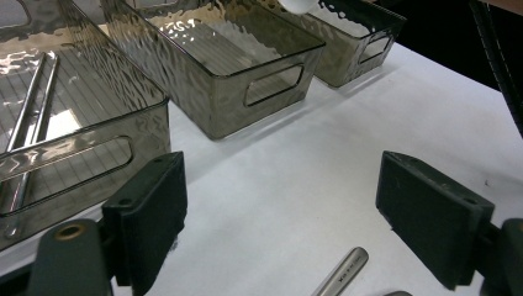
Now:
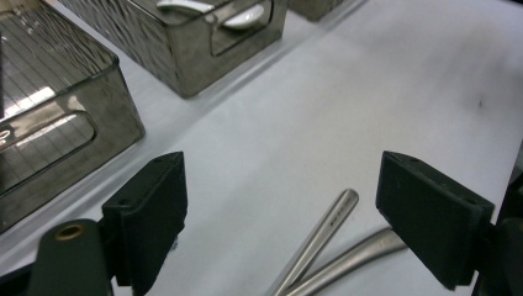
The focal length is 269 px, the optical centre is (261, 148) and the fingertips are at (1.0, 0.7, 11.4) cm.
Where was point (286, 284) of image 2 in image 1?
out of view
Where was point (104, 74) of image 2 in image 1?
[153, 108]
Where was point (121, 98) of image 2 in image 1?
[160, 131]
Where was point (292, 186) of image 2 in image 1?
[305, 237]
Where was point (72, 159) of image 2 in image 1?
[101, 180]
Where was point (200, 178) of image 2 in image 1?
[217, 215]
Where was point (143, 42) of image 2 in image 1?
[185, 86]
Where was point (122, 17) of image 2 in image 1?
[172, 63]
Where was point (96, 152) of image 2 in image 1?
[125, 176]
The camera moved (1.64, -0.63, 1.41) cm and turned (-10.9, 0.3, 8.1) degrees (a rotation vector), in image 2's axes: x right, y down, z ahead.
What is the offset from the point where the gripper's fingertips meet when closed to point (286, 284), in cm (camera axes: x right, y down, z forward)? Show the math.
Same point in image 1: out of view, so can't triangulate
Depth ≈ 17.5 cm
Right of the camera = (x - centre x) * depth / focal length = (286 - 261) * 17.5 / 269 = 1.6 cm
Down from the camera = (y - centre y) * depth / focal length = (284 - 148) * 17.5 / 269 = 8.8 cm
Offset = (right, down, depth) - fingertips = (1.6, 8.8, 17.5) - (1.0, 0.7, 11.4) = (0.6, 8.1, 6.1) cm
Would the fingertips close on that exact spot? no
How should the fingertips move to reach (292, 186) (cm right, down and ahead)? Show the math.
Same point in image 1: (305, 237)
Lens distortion: small
Without the rotation = (305, 237) rotated by (10.9, -0.3, -8.1) degrees = (310, 177)
Disparity in x = 310 - 292 = 18 px
Pixels from centre = 310 - 261 = 49 px
Depth = (focal length * move right - pixels from centre * move ahead) / disparity = (269 * 1.64 - 49 * 1.41) / 18 = (441.16 - 69.09) / 18 = 372.07 / 18 = 20.7 cm
Right of the camera = (x - centre x) * depth / focal length = (292 - 261) * 20.7 / 269 = 2.4 cm
Down from the camera = (y - centre y) * depth / focal length = (186 - 148) * 20.7 / 269 = 2.9 cm
Offset = (right, down, depth) - fingertips = (2.4, 2.9, 20.7) - (1.0, 0.7, 11.4) = (1.4, 2.2, 9.3) cm
Would the fingertips close on that exact spot? no
